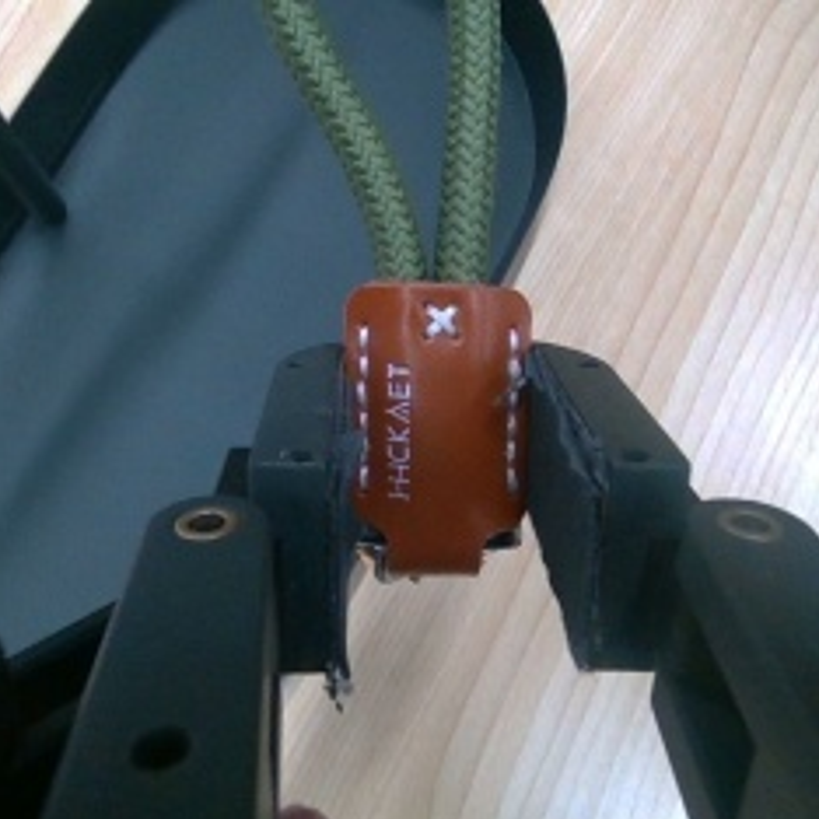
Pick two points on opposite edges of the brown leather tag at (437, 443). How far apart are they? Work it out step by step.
Physical size ≈ 3.8 cm
Opposite edges: (437, 285), (437, 572)
Size in pixels = 572 − 285 = 287 px
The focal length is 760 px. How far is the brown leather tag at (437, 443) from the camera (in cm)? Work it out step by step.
Depth = focal length × physical size / size in pixels = 760 × 3.8 / 287 = 10.1 cm
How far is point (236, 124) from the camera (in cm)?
26.5
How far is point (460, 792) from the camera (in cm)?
24.2
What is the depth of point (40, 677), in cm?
6.9
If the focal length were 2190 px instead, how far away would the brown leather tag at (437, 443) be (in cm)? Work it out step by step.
Depth = focal length × physical size / size in pixels = 2190 × 3.8 / 287 = 29.0 cm
